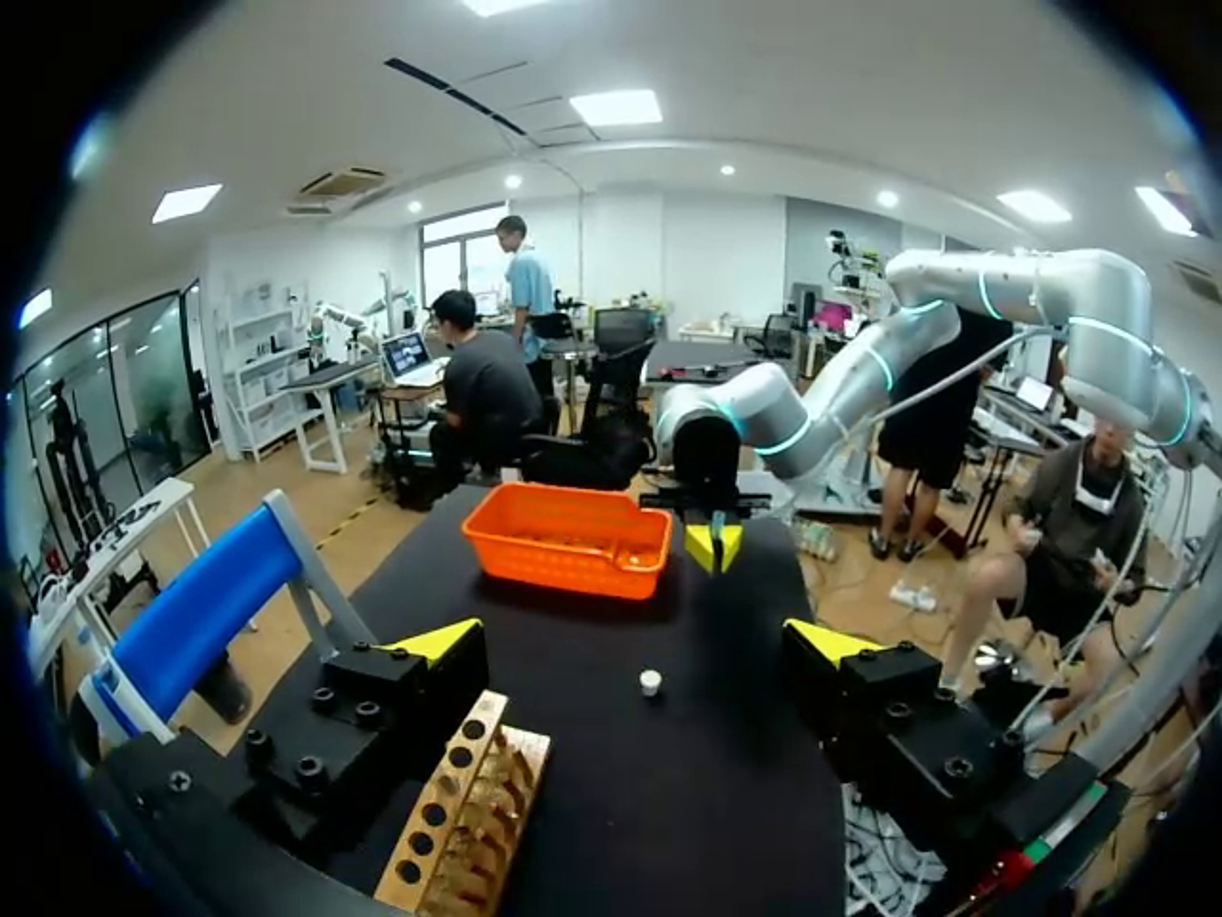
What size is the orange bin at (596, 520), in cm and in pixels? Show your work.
True span ≈ 32.1 cm
Edge pixels: (465, 525), (669, 551)
Span in pixels = √((669 − 465)² + (551 − 525)²) = 206 px
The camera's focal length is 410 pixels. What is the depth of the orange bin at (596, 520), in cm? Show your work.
Distance from the camera = focal length × true span ÷ span in pixels = 410 × 32.1 ÷ 206 = 63.9 cm
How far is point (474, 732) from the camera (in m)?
0.290
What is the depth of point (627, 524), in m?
0.650
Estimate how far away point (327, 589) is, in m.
0.298
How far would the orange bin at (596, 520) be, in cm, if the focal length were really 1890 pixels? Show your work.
Distance from the camera = focal length × true span ÷ span in pixels = 1890 × 32.1 ÷ 206 = 294.5 cm
